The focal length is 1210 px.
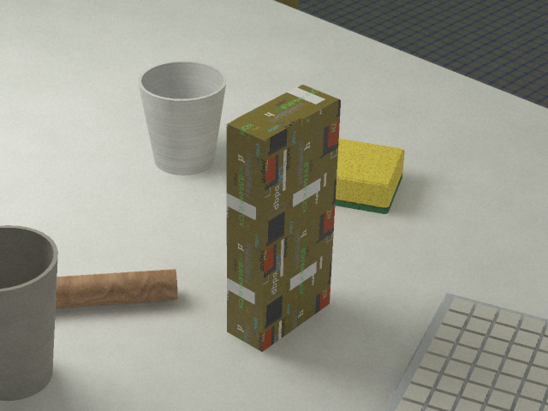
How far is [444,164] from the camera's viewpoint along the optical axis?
3.856ft

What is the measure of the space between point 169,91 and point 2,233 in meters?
0.331

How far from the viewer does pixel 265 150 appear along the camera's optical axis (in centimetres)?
83.4

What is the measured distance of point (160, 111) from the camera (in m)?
1.106

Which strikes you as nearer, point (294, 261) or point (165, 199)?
point (294, 261)

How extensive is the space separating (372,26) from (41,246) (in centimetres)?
282.3

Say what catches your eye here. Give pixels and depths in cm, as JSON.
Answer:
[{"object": "cup", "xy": [182, 121], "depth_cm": 110.7}]

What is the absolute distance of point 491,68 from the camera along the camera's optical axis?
3.373 metres

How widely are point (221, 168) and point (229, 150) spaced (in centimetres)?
30.3

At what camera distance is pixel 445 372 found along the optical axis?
2.917 feet

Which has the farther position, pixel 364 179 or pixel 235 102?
pixel 235 102

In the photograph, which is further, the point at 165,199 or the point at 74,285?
the point at 165,199

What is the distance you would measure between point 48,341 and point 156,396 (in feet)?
0.290

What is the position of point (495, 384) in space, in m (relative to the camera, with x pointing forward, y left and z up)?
(0.883, -0.161, -0.131)

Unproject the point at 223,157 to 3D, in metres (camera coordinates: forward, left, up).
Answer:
(1.179, 0.049, 0.047)

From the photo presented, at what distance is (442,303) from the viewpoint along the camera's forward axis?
38.00 inches

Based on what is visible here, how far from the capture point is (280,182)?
2.829ft

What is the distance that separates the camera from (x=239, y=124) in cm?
84.7
